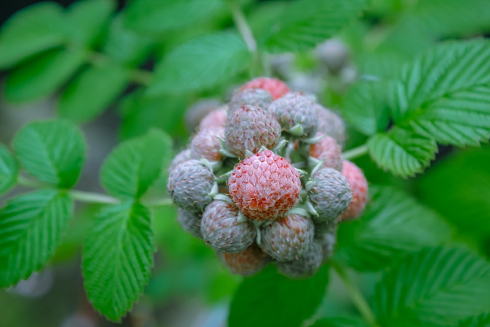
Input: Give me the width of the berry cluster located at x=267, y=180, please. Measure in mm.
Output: approx. 37 mm
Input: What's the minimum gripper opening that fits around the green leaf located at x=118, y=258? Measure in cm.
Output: approx. 1.4 cm
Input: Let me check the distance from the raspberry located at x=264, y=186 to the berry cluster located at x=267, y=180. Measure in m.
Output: approx. 0.001 m
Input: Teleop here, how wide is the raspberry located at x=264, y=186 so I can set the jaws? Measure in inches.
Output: approx. 0.5 in
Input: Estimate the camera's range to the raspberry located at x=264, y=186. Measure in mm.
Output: approx. 102 mm
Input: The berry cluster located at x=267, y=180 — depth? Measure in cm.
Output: approx. 10.2 cm
